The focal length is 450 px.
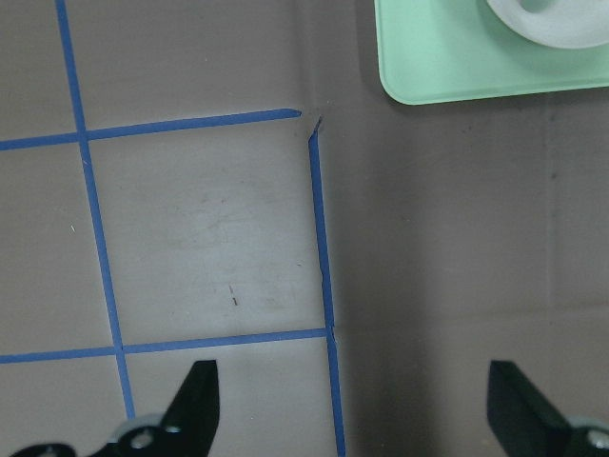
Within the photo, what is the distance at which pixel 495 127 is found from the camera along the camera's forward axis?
1.484 ft

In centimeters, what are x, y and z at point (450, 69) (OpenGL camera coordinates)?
(13.8, 15.7, -44.3)

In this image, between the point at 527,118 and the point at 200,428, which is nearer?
the point at 200,428

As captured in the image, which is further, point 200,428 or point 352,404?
point 352,404

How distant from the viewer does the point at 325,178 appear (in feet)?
1.52

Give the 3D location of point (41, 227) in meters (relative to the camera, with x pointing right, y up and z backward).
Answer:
(-0.293, 0.001, -0.480)

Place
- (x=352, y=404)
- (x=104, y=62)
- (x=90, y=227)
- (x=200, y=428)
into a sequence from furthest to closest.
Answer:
(x=352, y=404), (x=90, y=227), (x=104, y=62), (x=200, y=428)

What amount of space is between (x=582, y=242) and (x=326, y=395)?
0.33 meters

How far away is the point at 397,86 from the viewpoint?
17.61 inches

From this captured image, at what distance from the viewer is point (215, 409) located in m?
0.13

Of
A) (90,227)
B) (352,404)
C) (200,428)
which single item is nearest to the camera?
(200,428)

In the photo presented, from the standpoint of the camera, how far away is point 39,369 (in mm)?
512

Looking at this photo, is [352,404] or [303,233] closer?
[303,233]

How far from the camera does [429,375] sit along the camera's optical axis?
1.657 feet

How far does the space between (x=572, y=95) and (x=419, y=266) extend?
0.754ft

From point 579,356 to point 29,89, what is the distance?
2.151ft

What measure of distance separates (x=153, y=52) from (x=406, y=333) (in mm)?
397

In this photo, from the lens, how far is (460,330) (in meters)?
0.49

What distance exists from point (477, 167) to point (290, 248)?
212 millimetres

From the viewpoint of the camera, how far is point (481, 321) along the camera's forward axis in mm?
491

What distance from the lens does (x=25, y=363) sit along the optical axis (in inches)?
20.10

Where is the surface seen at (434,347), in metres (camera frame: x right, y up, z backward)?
(0.137, -0.135, -0.499)

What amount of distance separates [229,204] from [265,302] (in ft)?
0.38
